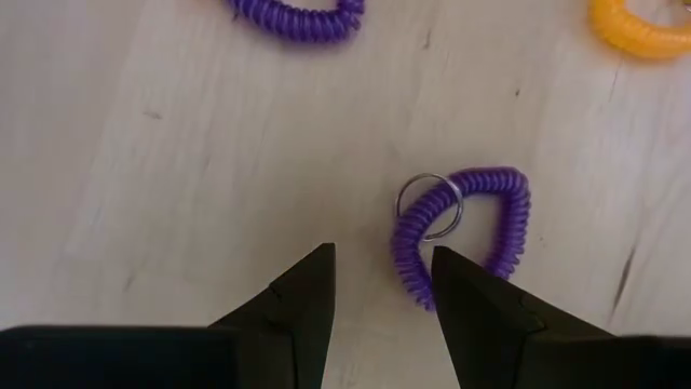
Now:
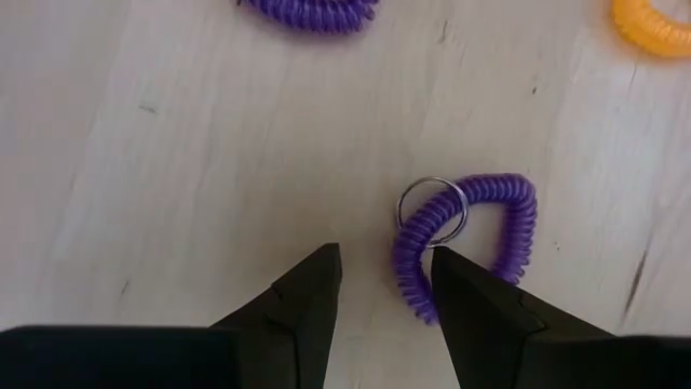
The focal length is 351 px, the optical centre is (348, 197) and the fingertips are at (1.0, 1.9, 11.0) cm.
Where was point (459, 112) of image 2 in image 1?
[445, 114]
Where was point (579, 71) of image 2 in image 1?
[562, 74]
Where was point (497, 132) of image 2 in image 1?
[480, 133]
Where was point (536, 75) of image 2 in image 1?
[519, 78]
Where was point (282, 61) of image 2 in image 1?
[276, 70]
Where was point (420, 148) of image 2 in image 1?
[408, 149]
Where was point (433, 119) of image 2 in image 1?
[419, 120]
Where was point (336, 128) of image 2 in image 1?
[326, 130]
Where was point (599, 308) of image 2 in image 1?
[586, 301]
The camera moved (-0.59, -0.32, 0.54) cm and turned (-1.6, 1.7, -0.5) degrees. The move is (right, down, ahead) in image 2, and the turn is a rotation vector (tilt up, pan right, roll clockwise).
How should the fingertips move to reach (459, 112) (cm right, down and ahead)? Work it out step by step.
In image 1: (445, 114)
Lens distortion: small
Corrected for the turn = (445, 114) rotated by (1.6, -1.7, 0.5) degrees = (435, 105)
Shift in x = 435 - 459 = -24 px
Pixels from centre = 435 - 348 = 87 px
Depth = (focal length * move right - pixels from centre * move ahead) / shift = (351 * (-0.59) - 87 * 0.54) / (-24) = (-207.09 - 46.98) / (-24) = -254.07 / (-24) = 10.6 cm
Right of the camera = (x - centre x) * depth / focal length = (459 - 348) * 10.6 / 351 = 3.4 cm
Down from the camera = (y - centre y) * depth / focal length = (112 - 197) * 10.6 / 351 = -2.6 cm
From the fingertips = (right, down, depth) - fingertips = (3.4, -2.6, 10.6) - (1.0, 1.9, 11.0) = (2.4, -4.5, -0.4) cm
Would closing now pinch that exact spot? no
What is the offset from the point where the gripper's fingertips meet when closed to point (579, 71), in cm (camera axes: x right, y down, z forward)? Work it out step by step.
In image 1: (562, 74)
Lens distortion: small
Corrected for the turn = (562, 74) rotated by (1.6, -1.7, 0.5) degrees = (551, 67)
Shift in x = 551 - 579 = -28 px
Pixels from centre = 551 - 348 = 203 px
Depth = (focal length * move right - pixels from centre * move ahead) / shift = (351 * (-0.59) - 203 * 0.54) / (-28) = (-207.09 - 109.62) / (-28) = -316.71 / (-28) = 11.3 cm
Right of the camera = (x - centre x) * depth / focal length = (579 - 348) * 11.3 / 351 = 7.4 cm
Down from the camera = (y - centre y) * depth / focal length = (71 - 197) * 11.3 / 351 = -4.1 cm
From the fingertips = (right, down, depth) - fingertips = (7.4, -4.1, 11.3) - (1.0, 1.9, 11.0) = (6.4, -6.0, 0.3) cm
Would closing now pinch that exact spot? no
